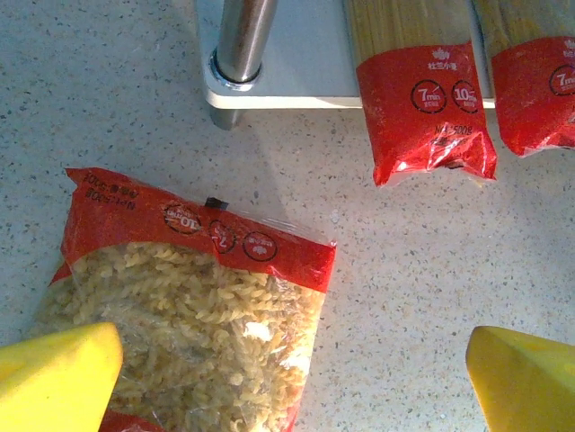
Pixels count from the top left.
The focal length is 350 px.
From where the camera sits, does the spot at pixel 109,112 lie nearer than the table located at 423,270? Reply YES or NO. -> YES
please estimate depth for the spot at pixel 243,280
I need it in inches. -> 8.0
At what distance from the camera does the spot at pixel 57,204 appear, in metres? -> 0.222
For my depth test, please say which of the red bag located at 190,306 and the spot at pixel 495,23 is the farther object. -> spot at pixel 495,23
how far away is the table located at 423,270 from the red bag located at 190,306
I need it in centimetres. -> 19.1
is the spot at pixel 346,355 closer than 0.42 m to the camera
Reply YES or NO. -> YES
